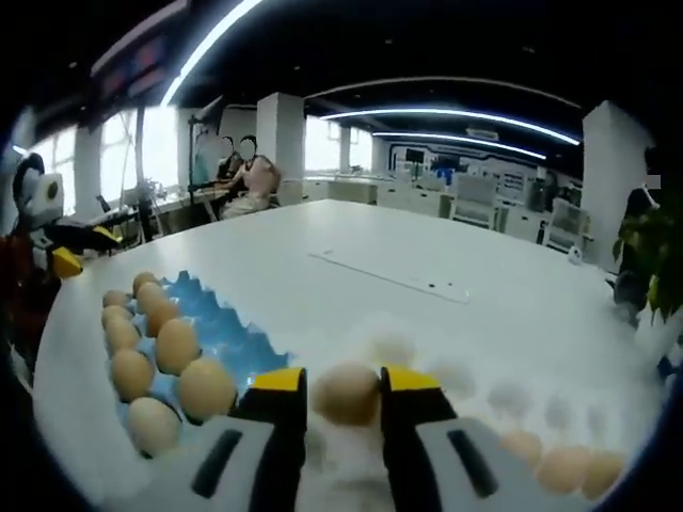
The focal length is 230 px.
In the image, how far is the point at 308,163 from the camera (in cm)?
503.8

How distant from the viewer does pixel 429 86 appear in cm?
281.7

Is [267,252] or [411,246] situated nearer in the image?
[267,252]

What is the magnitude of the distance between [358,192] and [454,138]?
4011 millimetres

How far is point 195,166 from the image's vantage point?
137.4cm

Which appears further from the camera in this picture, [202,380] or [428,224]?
[428,224]

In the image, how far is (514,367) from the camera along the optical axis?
0.522 feet

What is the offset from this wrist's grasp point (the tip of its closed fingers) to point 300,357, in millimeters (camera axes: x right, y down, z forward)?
(-43, 12, 21)

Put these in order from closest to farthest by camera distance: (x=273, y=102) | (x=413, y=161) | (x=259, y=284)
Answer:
1. (x=259, y=284)
2. (x=273, y=102)
3. (x=413, y=161)

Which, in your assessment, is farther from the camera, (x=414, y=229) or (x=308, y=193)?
(x=308, y=193)

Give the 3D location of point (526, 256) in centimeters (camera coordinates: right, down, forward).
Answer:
(51.5, -2.2, 48.1)

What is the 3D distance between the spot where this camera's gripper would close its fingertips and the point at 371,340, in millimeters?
44

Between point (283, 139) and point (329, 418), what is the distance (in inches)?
173.25

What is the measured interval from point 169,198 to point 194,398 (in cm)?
246.5

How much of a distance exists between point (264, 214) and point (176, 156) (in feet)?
13.358

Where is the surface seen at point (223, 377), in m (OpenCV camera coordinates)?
(-0.073, 0.068, 0.108)

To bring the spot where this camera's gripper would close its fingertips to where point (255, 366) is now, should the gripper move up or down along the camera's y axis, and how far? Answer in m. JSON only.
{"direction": "down", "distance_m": 0.025}

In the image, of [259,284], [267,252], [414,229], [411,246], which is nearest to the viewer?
[259,284]

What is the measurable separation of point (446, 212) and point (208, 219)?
2.525 m

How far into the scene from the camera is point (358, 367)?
0.390 ft

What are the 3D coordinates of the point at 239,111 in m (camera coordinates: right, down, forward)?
(-2.300, -3.351, 3.680)

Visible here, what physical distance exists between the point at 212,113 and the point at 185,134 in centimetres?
299.0

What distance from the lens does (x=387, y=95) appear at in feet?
11.717

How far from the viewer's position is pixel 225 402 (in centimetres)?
9.8

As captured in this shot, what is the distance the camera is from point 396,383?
3.31 inches

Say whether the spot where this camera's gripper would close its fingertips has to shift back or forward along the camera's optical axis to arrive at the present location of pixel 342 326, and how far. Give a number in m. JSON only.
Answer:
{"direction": "forward", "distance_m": 0.102}

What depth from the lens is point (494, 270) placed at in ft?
1.256
